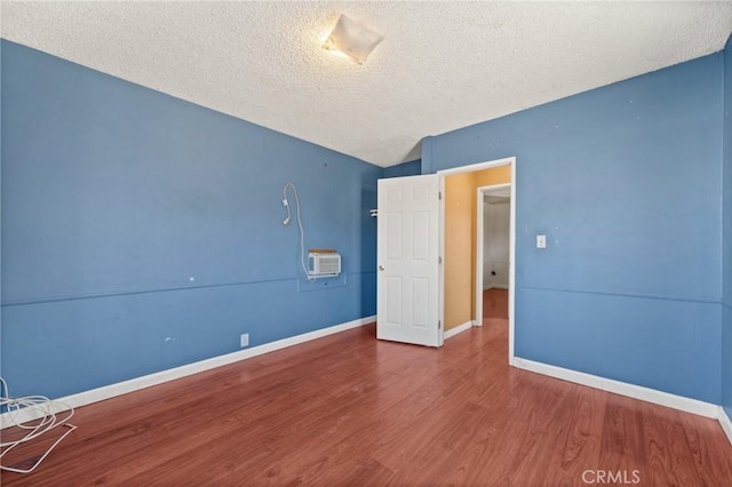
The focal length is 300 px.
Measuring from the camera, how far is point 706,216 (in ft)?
7.02

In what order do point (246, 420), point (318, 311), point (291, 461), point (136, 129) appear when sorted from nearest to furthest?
1. point (291, 461)
2. point (246, 420)
3. point (136, 129)
4. point (318, 311)

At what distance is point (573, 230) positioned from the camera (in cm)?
271

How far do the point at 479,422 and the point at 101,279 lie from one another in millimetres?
3001

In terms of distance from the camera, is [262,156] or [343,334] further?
[343,334]

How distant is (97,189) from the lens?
7.68 feet

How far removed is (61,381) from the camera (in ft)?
7.14

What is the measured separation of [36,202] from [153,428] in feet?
5.74

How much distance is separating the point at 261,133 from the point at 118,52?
139 centimetres

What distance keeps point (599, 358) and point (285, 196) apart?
3.49 m

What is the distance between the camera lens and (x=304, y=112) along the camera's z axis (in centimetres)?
308

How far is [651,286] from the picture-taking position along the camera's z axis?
234 cm

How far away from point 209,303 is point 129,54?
2111 millimetres

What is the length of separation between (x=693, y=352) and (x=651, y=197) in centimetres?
117

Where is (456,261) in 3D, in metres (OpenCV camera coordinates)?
(1.27, 0.25, 4.21)

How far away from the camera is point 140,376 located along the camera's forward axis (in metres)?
2.53

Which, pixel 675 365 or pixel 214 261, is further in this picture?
pixel 214 261

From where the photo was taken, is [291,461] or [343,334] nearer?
[291,461]

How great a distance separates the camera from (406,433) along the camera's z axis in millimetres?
1938

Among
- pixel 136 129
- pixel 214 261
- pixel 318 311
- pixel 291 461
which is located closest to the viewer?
pixel 291 461

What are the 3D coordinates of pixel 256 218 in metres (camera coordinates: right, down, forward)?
(-1.21, -0.27, 3.35)

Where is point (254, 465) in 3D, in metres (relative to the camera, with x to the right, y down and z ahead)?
(-0.61, 1.22, 1.66)

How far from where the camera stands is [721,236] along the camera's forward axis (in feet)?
6.89
